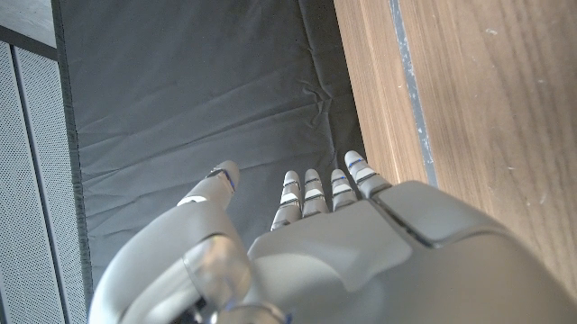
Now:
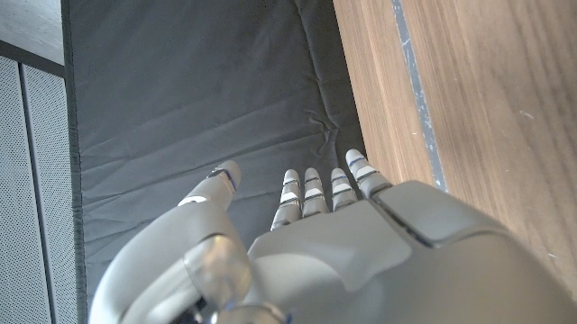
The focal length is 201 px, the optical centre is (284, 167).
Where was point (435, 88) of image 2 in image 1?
[417, 32]
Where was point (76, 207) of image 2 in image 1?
[76, 183]
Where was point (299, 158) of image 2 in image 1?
[293, 130]
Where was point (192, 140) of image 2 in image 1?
[187, 114]
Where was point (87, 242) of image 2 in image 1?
[88, 217]
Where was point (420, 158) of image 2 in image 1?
[406, 111]
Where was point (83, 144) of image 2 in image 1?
[79, 122]
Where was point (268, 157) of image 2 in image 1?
[262, 128]
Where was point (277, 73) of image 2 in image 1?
[270, 44]
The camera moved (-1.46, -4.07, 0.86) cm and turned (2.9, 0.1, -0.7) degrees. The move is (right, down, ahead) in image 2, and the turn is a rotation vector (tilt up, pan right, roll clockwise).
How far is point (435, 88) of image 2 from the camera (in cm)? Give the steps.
Same point in image 1: (417, 32)
Lens distortion: small, but non-square pixels can throw off triangulation
Estimated depth ≈ 19.7 cm
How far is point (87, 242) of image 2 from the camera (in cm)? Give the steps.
Same point in image 1: (88, 217)
Lens distortion: small, but non-square pixels can throw off triangulation
Estimated depth ≈ 56.8 cm
